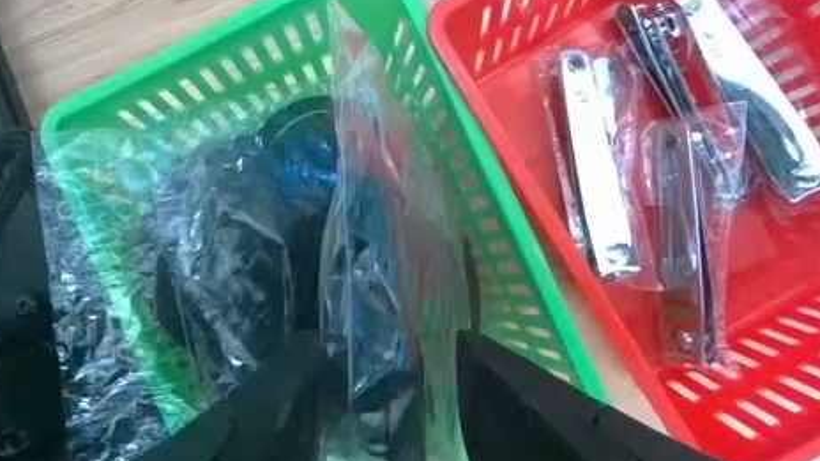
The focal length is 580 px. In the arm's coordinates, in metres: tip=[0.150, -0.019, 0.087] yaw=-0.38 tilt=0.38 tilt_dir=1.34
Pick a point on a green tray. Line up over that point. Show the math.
Green tray: at (216, 55)
Going straight down, the gripper lands at: (390, 319)
Offset right in the picture ≈ -0.049 m
Offset up in the picture ≈ 0.076 m
Picture right, in the arm's axes = (cos(yaw), sin(yaw)) = (cos(-0.38), sin(-0.38)) = (0.929, -0.371)
Picture up, in the arm's axes = (-sin(yaw), cos(yaw)) = (0.371, 0.929)
Move = offset right * picture right + offset up * picture up = -0.049 * (0.929, -0.371) + 0.076 * (0.371, 0.929) = (-0.017, 0.089) m
Target = tip + move = (0.150, -0.019) + (-0.017, 0.089) = (0.133, 0.070) m
Length of the move = sqrt((-0.017)^2 + 0.089^2) = 0.091 m
Lined up to begin with (within 0.02 m)? 0.091 >= 0.02, so no
